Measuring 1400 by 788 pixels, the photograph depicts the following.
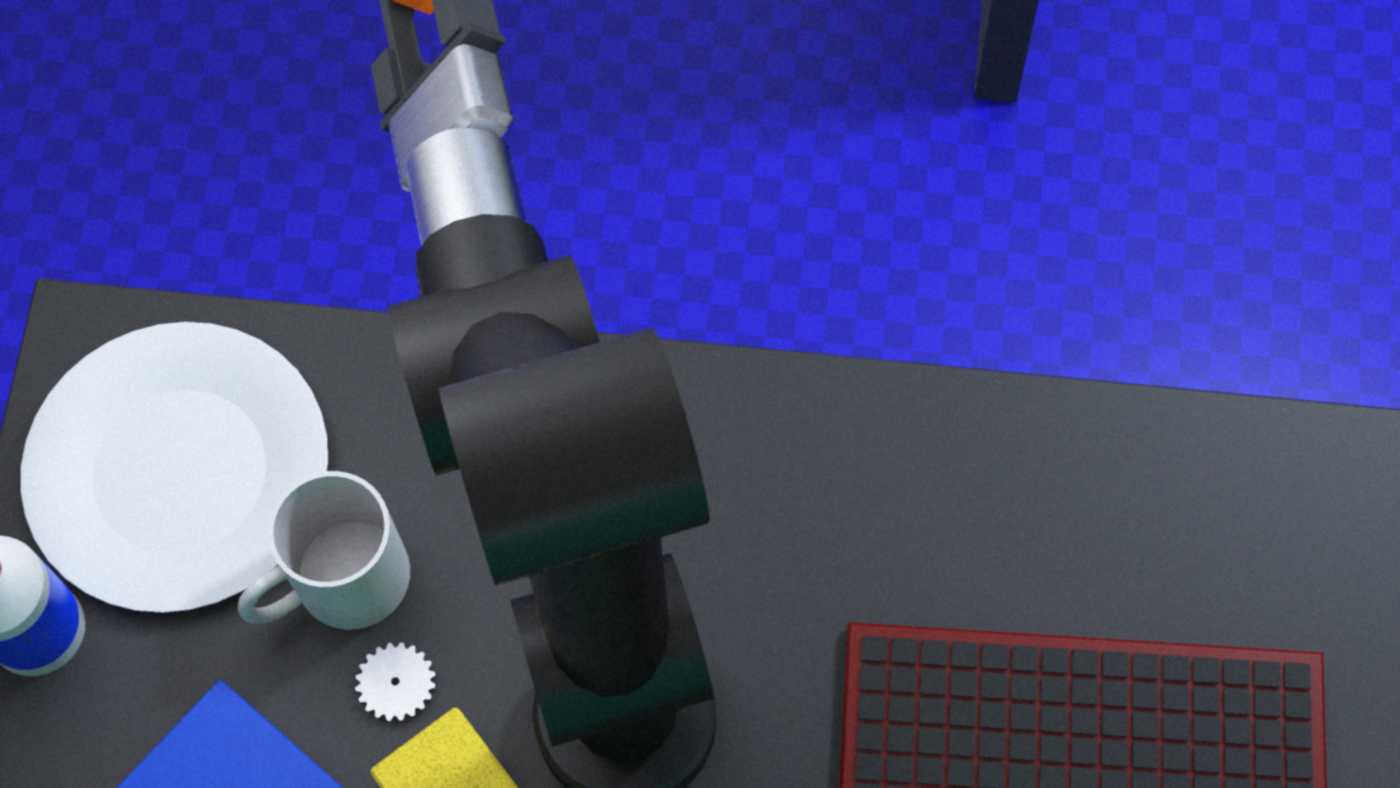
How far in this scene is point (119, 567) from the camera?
1.523m

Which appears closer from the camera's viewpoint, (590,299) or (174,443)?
(174,443)

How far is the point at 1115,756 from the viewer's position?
1459mm

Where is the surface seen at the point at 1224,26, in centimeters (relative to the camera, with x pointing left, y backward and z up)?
(-55.9, -250.3, 39.2)

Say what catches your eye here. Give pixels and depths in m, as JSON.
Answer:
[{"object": "keyboard", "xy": [1076, 712], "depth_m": 1.470}, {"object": "mug", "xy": [331, 548], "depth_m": 1.533}]

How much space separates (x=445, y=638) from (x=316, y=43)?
1.163 meters

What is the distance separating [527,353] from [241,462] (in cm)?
56.2

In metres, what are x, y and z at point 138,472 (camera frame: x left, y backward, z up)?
(0.372, -1.555, -0.052)

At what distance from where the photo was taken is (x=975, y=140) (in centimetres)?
245.9

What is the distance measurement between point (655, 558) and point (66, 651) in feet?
1.831

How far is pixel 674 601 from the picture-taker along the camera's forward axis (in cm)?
129.4

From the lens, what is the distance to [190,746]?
1.468 m

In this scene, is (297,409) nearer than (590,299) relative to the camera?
Yes

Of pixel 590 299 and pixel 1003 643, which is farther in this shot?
pixel 590 299

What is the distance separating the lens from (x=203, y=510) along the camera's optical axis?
60.79 inches

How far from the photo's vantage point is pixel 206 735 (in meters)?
1.470

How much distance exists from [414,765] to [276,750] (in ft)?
0.303

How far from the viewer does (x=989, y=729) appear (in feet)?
4.823
